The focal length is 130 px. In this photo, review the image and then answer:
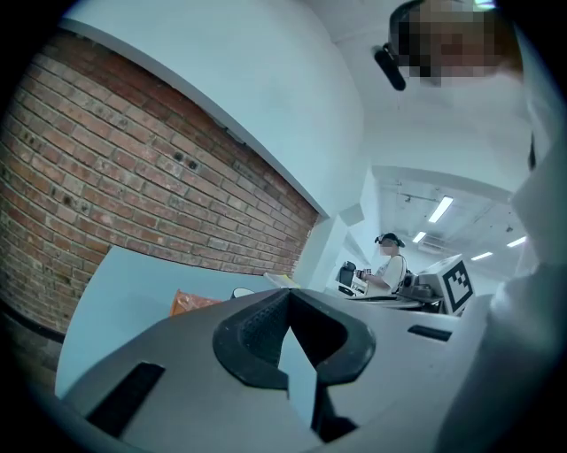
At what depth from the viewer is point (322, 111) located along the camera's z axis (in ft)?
2.521

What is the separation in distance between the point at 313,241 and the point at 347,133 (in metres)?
1.116

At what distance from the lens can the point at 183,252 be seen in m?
0.531

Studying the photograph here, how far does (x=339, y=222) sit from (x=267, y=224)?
72.8 centimetres

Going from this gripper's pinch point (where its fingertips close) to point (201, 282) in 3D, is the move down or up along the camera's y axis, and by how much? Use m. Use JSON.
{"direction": "down", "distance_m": 0.190}

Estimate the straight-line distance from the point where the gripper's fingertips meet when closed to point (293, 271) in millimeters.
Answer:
1152

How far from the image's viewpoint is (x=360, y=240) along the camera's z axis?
7.062 ft

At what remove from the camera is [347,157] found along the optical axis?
3.806ft

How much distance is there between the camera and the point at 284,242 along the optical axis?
3.346 feet

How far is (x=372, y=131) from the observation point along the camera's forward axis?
126.8cm

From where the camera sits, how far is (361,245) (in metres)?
2.399

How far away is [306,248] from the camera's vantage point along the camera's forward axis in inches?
47.37

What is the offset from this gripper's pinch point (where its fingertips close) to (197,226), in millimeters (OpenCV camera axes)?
(-419, -51, 445)

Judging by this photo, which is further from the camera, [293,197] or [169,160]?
[293,197]

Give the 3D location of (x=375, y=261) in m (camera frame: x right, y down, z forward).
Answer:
(3.247, 1.306, 4.243)

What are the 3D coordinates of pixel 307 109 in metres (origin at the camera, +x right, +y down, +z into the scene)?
(0.138, -0.731, 0.674)

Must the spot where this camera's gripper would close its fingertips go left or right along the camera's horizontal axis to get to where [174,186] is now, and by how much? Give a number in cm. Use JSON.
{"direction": "left", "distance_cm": 47.0}

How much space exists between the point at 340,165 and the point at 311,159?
1.472 ft

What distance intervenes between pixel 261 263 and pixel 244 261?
147mm

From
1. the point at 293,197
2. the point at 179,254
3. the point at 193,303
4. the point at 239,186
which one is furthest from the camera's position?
the point at 293,197

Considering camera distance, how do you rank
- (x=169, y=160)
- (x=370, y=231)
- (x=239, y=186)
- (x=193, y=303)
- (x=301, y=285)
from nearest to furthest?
(x=193, y=303), (x=169, y=160), (x=239, y=186), (x=301, y=285), (x=370, y=231)

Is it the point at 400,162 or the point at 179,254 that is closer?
the point at 179,254

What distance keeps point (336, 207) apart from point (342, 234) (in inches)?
12.67

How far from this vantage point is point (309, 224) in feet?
3.928

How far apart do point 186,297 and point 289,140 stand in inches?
31.03

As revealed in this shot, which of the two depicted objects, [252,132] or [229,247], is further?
[229,247]

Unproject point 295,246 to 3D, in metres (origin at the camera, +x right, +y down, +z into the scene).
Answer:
(0.083, 0.178, 1.129)
